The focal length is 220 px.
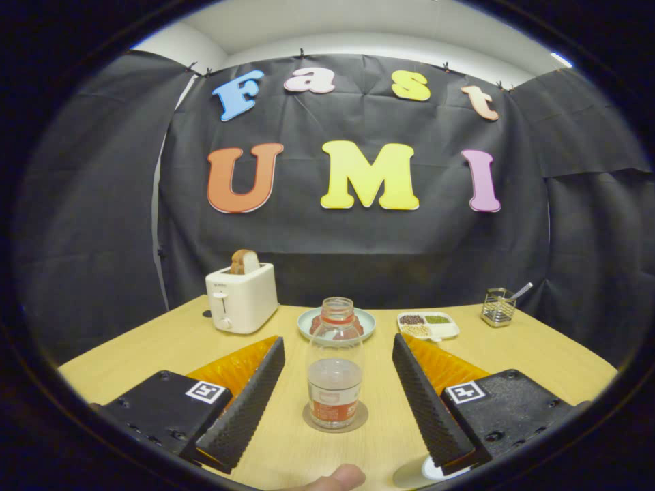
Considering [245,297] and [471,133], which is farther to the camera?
[471,133]

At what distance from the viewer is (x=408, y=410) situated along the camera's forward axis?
0.211 m

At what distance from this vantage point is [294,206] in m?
0.743

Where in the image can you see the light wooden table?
[530, 354]

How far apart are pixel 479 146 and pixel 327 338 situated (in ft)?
3.338

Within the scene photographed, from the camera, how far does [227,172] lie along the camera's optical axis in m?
0.761

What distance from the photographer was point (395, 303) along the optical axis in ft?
2.360

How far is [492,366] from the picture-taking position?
0.887ft

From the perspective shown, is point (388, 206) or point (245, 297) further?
point (388, 206)

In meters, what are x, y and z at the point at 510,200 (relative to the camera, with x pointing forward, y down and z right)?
(0.693, -0.230, 0.769)

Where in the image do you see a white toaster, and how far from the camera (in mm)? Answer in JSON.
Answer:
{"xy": [241, 297], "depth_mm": 467}

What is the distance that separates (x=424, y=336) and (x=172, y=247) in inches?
38.37

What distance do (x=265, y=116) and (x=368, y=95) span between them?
446 mm

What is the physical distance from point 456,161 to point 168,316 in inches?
46.99

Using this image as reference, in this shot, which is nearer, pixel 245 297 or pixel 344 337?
pixel 344 337

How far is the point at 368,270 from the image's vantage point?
72.2cm

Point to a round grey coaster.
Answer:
[336,428]

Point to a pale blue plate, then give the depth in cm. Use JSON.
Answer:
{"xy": [306, 326], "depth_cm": 51.9}

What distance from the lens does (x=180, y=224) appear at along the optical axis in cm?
76.9

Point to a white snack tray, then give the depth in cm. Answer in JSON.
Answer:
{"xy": [427, 325], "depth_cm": 48.9}

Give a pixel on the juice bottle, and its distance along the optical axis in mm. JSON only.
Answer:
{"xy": [336, 368], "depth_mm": 166}

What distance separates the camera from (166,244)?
791mm

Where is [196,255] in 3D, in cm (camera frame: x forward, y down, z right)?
(77.4, 3.9, -51.9)
